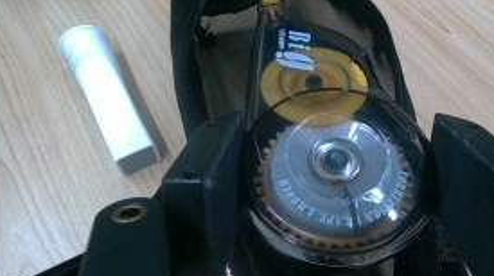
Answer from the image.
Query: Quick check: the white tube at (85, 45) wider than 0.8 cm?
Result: Yes
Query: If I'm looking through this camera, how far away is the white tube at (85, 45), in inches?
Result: 8.3 in
